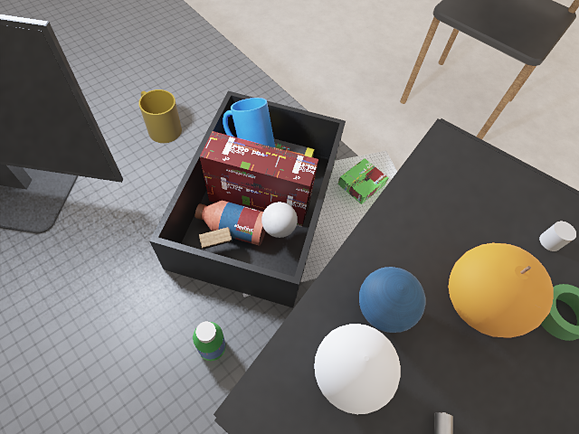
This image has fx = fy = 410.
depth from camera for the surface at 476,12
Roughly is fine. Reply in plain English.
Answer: Close to 155 centimetres.
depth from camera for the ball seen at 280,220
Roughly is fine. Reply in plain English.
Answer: Close to 73 centimetres.
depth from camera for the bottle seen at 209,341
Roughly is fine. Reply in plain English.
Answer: Close to 63 centimetres.
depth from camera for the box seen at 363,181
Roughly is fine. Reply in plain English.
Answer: Close to 89 centimetres.
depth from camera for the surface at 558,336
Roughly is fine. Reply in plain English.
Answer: Close to 38 centimetres.
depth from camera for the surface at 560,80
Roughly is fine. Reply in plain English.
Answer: Close to 209 centimetres.
